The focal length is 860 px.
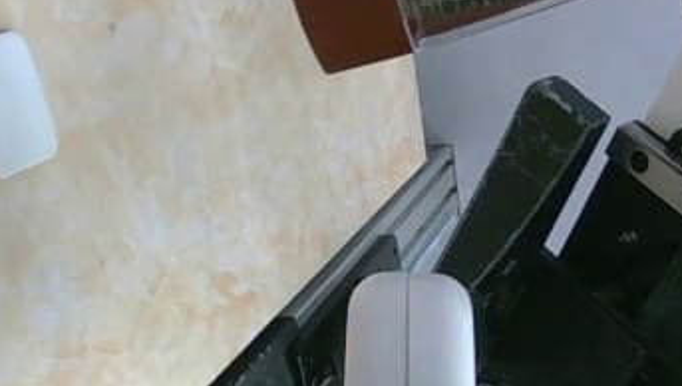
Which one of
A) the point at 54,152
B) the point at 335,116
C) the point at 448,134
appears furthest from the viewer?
the point at 448,134

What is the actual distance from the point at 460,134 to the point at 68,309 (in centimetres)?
58.2

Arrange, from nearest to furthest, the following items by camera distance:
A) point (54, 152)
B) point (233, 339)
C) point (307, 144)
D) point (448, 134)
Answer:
1. point (54, 152)
2. point (233, 339)
3. point (307, 144)
4. point (448, 134)

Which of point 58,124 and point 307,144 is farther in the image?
point 307,144

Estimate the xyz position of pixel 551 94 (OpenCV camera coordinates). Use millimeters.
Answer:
(53, -24, 214)

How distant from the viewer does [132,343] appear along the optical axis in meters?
0.40

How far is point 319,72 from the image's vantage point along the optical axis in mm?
607

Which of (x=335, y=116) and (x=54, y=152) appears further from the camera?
(x=335, y=116)

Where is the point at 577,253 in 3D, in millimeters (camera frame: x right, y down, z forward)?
(68, 17, 241)

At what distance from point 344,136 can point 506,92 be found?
0.886ft

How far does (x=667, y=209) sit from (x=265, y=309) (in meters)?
0.34

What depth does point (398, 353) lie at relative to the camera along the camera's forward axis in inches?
4.23

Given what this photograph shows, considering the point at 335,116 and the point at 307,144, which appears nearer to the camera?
the point at 307,144

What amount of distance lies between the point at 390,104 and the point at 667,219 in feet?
1.72

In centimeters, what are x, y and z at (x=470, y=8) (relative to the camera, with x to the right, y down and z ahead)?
(8.4, -11.7, 56.5)

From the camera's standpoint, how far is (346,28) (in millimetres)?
580

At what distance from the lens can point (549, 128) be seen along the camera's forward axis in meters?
0.21

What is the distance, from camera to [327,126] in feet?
2.01

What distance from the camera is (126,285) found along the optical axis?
0.40m

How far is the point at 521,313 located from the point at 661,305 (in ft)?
0.14

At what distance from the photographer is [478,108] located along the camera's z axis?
0.87 m

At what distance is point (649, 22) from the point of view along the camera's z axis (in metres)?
0.78
